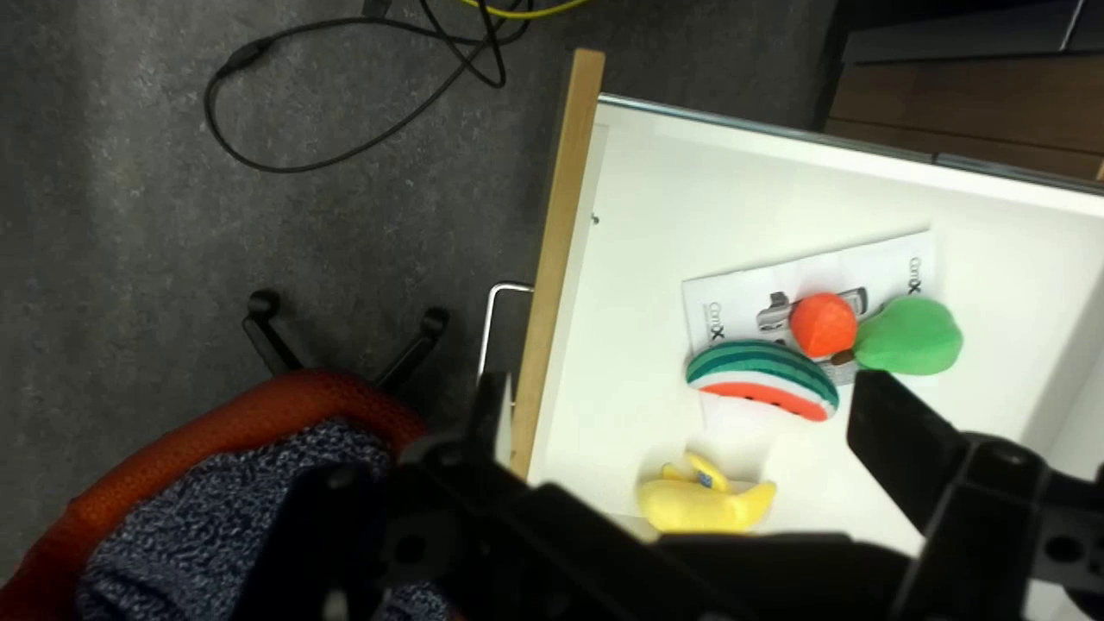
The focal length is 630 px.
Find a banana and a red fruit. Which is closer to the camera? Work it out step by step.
Banana: pixel (698, 505), depth ≈ 57.5 cm
Red fruit: pixel (822, 323), depth ≈ 50.7 cm
Depths: 50.7 < 57.5
Closer to the camera: red fruit
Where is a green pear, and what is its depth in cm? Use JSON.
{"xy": [915, 336], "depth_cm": 50.3}
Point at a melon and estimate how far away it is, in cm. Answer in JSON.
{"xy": [764, 379], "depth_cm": 51.2}
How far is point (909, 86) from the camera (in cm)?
84.5
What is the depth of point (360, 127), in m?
1.175
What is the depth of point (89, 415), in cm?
139.4
